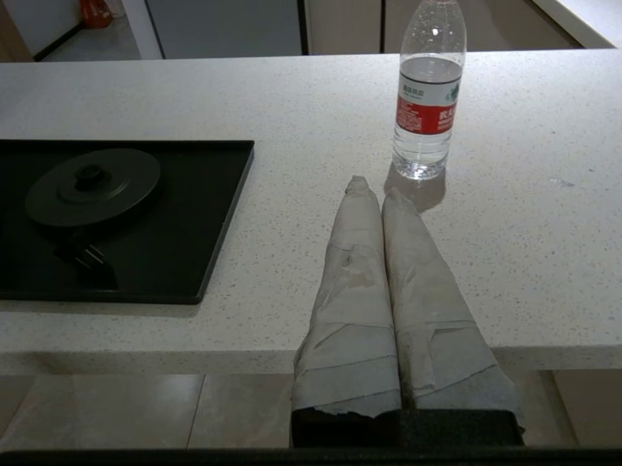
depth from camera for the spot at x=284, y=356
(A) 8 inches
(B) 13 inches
B
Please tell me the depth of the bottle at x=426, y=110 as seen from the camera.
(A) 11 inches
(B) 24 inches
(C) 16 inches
C
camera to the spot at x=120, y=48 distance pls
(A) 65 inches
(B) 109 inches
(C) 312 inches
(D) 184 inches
B
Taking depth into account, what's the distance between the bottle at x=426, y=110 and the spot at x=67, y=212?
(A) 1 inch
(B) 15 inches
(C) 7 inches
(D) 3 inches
B
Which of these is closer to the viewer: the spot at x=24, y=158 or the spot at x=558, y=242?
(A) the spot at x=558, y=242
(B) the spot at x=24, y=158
A
